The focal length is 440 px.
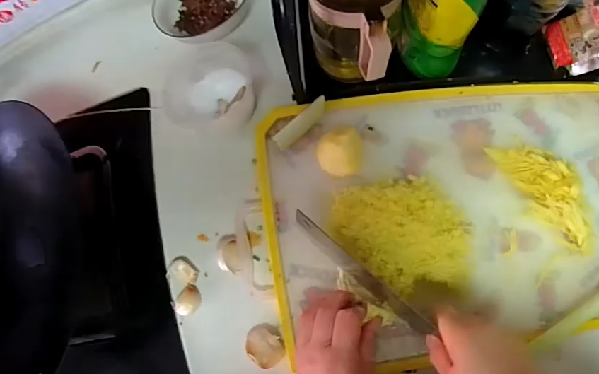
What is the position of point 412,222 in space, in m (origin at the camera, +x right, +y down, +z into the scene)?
(0.109, 0.034, 0.413)

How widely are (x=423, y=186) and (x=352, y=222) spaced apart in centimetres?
8.2

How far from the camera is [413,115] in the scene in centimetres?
46.1

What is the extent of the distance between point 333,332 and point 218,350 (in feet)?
0.529

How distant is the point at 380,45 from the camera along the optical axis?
0.352m

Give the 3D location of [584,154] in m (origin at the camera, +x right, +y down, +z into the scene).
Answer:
(0.324, -0.052, 0.428)

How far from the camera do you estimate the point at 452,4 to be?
0.321 m

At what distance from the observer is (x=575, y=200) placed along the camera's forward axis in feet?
1.285

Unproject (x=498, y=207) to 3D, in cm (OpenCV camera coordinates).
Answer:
(21.2, 1.8, 43.1)

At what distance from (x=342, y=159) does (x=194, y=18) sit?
0.266m

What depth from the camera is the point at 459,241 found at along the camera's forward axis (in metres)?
0.423

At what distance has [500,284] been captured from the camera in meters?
0.413

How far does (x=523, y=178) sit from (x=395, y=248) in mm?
162

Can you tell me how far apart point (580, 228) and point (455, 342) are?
205 millimetres

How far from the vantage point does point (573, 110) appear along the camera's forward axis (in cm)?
43.3

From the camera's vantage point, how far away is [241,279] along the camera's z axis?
0.455 m

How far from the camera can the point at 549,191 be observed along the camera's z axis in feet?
1.328
